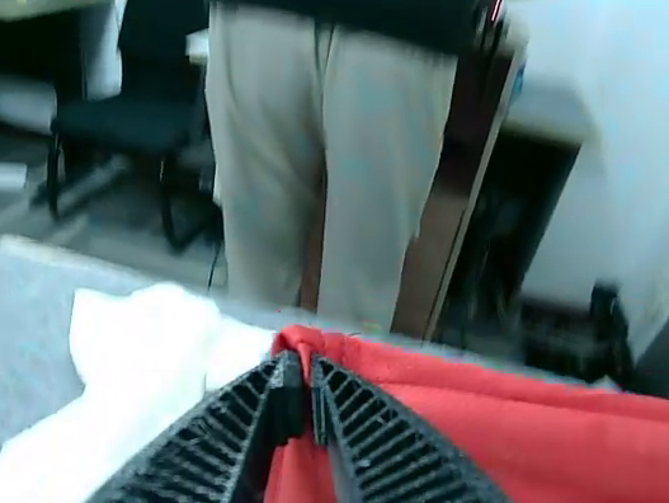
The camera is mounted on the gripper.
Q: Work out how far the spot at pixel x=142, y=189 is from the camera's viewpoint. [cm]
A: 189.8
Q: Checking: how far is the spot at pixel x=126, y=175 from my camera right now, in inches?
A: 77.8
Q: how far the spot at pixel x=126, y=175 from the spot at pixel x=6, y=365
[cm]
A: 154.0
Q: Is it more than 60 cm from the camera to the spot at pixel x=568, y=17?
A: yep
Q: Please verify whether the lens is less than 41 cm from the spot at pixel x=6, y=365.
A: nope
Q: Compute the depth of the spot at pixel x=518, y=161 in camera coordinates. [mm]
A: 1191
